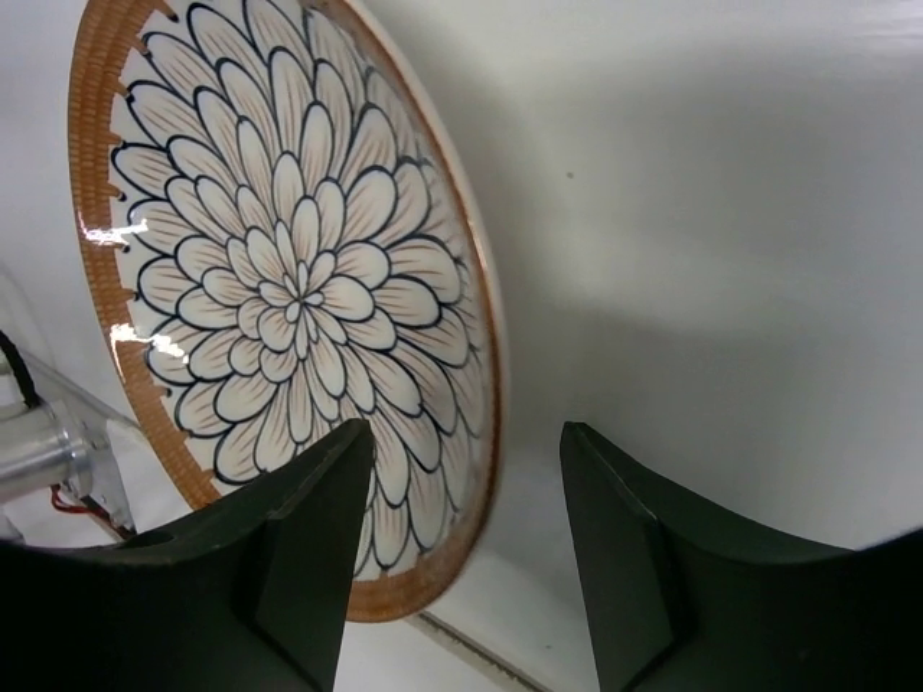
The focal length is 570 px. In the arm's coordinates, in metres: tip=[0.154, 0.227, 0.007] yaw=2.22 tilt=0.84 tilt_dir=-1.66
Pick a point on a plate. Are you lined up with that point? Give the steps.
Plate: pixel (274, 274)
Spot straight below the gripper: (461, 435)
Offset right in the picture ≈ -0.086 m
Offset up in the picture ≈ 0.032 m
Picture right, in the arm's axes = (cos(yaw), sin(yaw)) = (cos(2.22), sin(2.22)) = (-0.605, 0.797)
Picture up, in the arm's axes = (-sin(yaw), cos(yaw)) = (-0.797, -0.605)
Move = offset right × picture right + offset up × picture up = -0.086 × (-0.605, 0.797) + 0.032 × (-0.797, -0.605) = (0.027, -0.088) m
New position = tip + move = (0.154, 0.227) + (0.027, -0.088) = (0.181, 0.139) m
Distance to move = √(0.027² + (-0.088)²) = 0.092 m
Lined up (within 0.02 m)? 0.092 ≥ 0.02, so no
